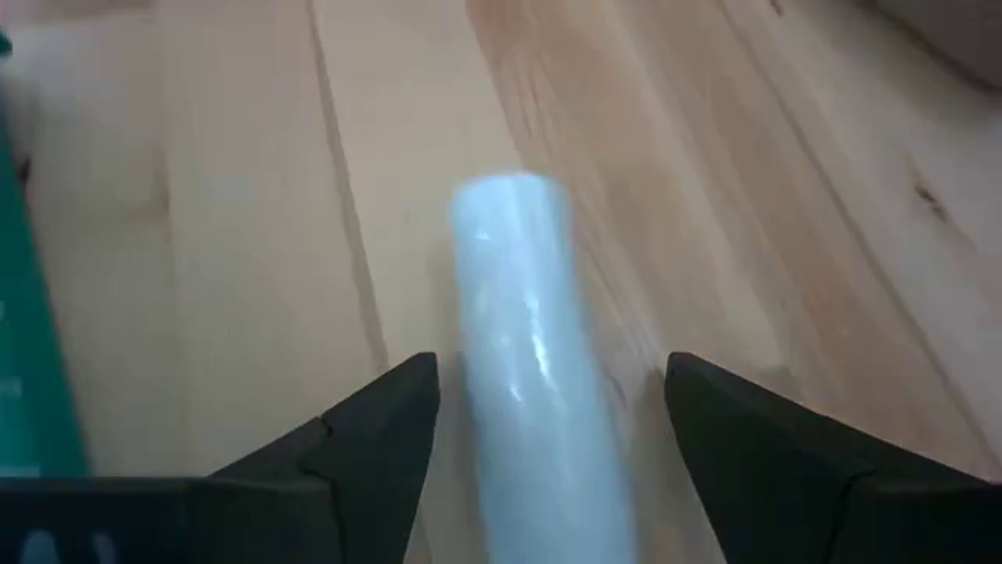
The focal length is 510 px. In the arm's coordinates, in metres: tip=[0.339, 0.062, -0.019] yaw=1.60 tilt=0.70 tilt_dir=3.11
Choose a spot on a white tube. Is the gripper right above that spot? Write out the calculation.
White tube: pixel (525, 345)
Going straight down, the gripper lands at: (551, 372)
Gap right in the picture ≈ -0.007 m
Gap up in the picture ≈ 0.002 m
Picture right, in the arm's axes = (cos(yaw), sin(yaw)) = (cos(1.60), sin(1.60)) = (-0.029, 1.000)
Picture up, in the arm's axes = (-sin(yaw), cos(yaw)) = (-1.000, -0.029)
Move = gap right × picture right + gap up × picture up = -0.007 × (-0.029, 1.000) + 0.002 × (-1.000, -0.029) = (-0.002, -0.007) m
New position = tip + move = (0.339, 0.062) + (-0.002, -0.007) = (0.337, 0.055) m
Distance to move = √((-0.002)² + (-0.007)²) = 0.007 m
Lined up (within 0.02 m)? 0.007 < 0.02, so yes
